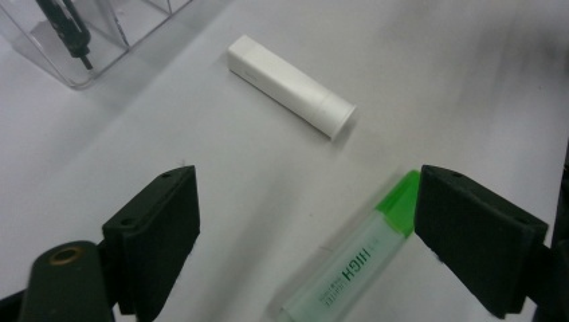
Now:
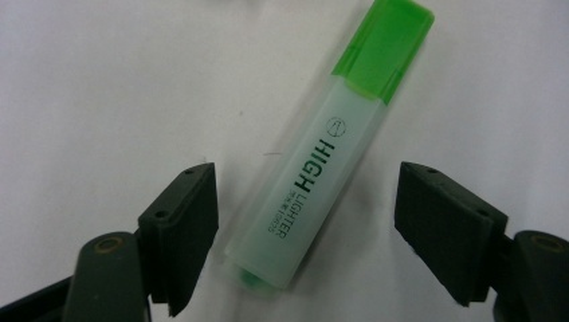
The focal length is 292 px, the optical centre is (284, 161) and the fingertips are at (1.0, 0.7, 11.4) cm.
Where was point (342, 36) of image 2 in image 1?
[384, 187]
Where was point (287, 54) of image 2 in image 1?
[348, 187]
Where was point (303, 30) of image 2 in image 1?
[360, 175]
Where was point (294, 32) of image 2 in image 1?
[354, 175]
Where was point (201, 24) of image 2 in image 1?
[300, 152]
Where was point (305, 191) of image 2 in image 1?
[347, 279]
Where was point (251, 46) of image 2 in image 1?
[327, 175]
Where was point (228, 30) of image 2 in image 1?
[315, 161]
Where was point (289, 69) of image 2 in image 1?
[347, 196]
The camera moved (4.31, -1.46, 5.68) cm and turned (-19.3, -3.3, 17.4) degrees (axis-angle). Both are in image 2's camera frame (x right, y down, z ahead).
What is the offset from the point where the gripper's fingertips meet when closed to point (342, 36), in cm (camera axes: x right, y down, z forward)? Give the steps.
Same point in image 1: (384, 187)
Lens distortion: small
Corrected for the turn = (384, 187) rotated by (19.3, 3.3, -17.4) degrees = (396, 51)
Parallax in x = 396 - 342 = 54 px
Pixels from centre = 396 - 284 = 112 px
Depth = (focal length * move right - pixels from centre * move ahead) / parallax = (292 * 4.31 - 112 * 5.68) / 54 = (1258.52 - 636.16) / 54 = 622.36 / 54 = 11.5 cm
Right of the camera = (x - centre x) * depth / focal length = (342 - 284) * 11.5 / 292 = 2.3 cm
Down from the camera = (y - centre y) * depth / focal length = (36 - 161) * 11.5 / 292 = -4.9 cm
From the fingertips = (right, down, depth) - fingertips = (2.3, -4.9, 11.5) - (1.0, 0.7, 11.4) = (1.3, -5.6, 0.1) cm
Would the fingertips close on that exact spot? no
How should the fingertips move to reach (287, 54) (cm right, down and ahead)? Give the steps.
Same point in image 1: (348, 187)
Lens distortion: small
Corrected for the turn = (348, 187) rotated by (19.3, 3.3, -17.4) degrees = (358, 64)
Parallax in x = 358 - 287 = 71 px
Pixels from centre = 358 - 284 = 74 px
Depth = (focal length * move right - pixels from centre * move ahead) / parallax = (292 * 4.31 - 74 * 5.68) / 71 = (1258.52 - 420.32) / 71 = 838.2 / 71 = 11.8 cm
Right of the camera = (x - centre x) * depth / focal length = (287 - 284) * 11.8 / 292 = 0.1 cm
Down from the camera = (y - centre y) * depth / focal length = (54 - 161) * 11.8 / 292 = -4.3 cm
From the fingertips = (right, down, depth) - fingertips = (0.1, -4.3, 11.8) - (1.0, 0.7, 11.4) = (-0.9, -5.0, 0.4) cm
Would the fingertips close on that exact spot? no
